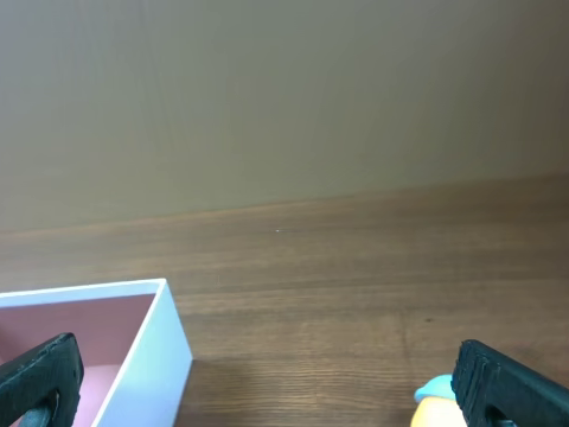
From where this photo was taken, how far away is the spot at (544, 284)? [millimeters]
approx. 381mm
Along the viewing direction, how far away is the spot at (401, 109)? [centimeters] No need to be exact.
approx. 56cm
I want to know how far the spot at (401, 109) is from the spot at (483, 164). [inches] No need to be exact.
approx. 6in
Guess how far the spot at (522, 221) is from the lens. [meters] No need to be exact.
approx. 0.49m
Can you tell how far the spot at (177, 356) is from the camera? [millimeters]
approx. 314mm
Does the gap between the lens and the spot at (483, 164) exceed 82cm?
no
